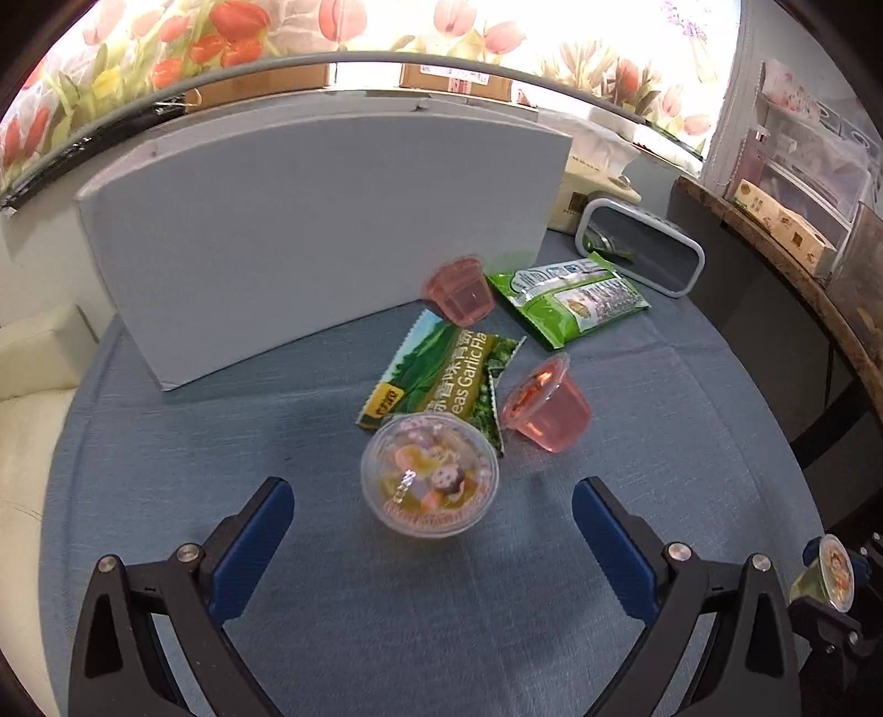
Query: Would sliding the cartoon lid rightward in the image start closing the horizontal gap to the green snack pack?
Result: yes
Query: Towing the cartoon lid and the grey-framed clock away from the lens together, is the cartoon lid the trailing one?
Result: yes
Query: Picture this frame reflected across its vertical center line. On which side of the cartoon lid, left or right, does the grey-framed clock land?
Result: left
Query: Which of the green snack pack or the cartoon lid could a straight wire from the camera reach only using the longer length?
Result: the green snack pack
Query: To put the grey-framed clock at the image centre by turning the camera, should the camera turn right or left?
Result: right
